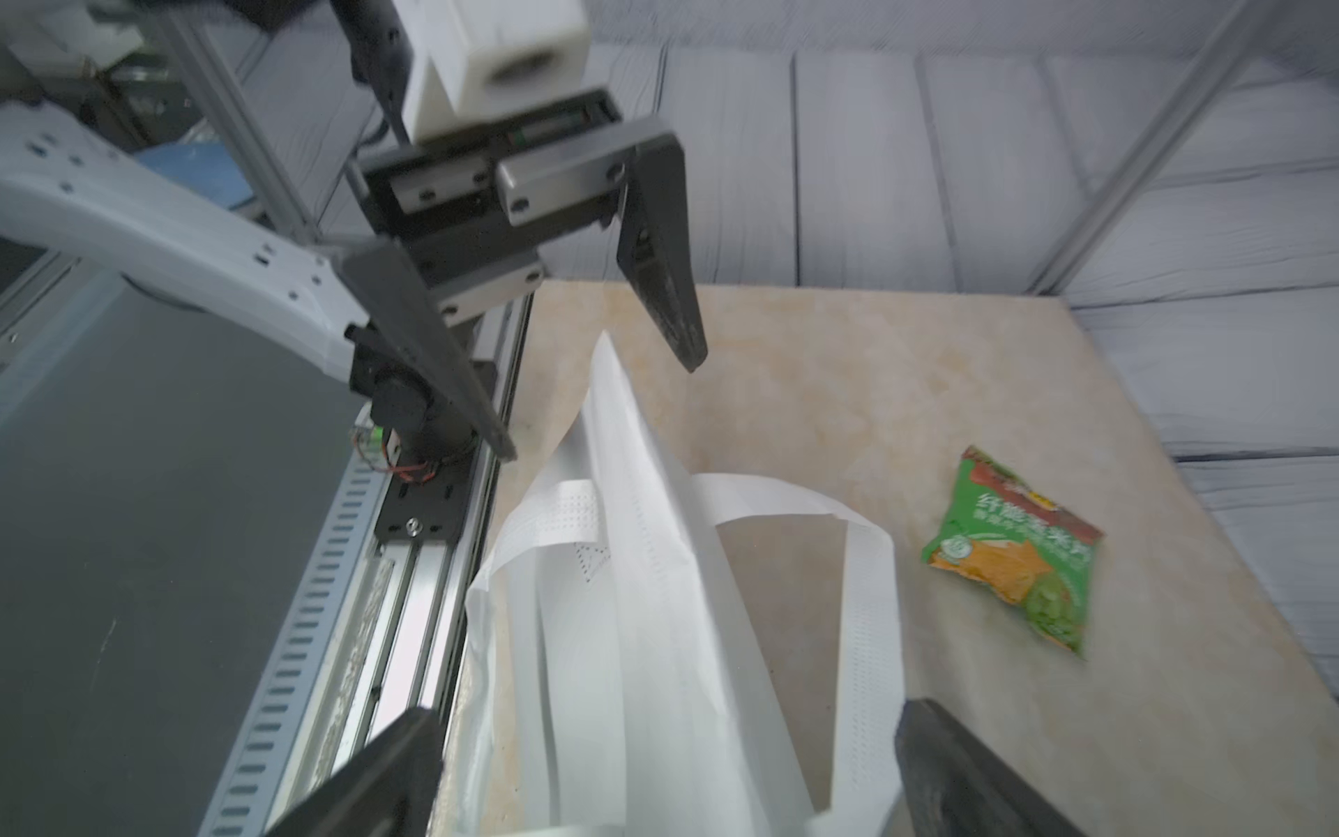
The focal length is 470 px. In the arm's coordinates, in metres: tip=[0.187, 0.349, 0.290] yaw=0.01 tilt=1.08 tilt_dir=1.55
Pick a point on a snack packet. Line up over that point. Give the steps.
Snack packet: pixel (1011, 542)
Spot straight below the gripper: (642, 776)
Offset right in the image ≈ 0.298 m
Offset up in the image ≈ 0.152 m
Image right, in the arm's axes = (cos(yaw), sin(yaw)) = (cos(0.01), sin(0.01)) = (1.000, 0.010)
Image up, in the arm's axes = (-sin(yaw), cos(yaw)) = (-0.010, 1.000)
Move = offset right × image right + offset up × image up = 0.298 × (1.000, 0.010) + 0.152 × (-0.010, 1.000) = (0.296, 0.155) m
Goal = tip + move = (0.187, 0.349) + (0.296, 0.155) = (0.483, 0.504) m
Distance to move = √(0.296² + 0.155²) = 0.334 m
Already lined up (within 0.02 m)? 0.334 ≥ 0.02, so no
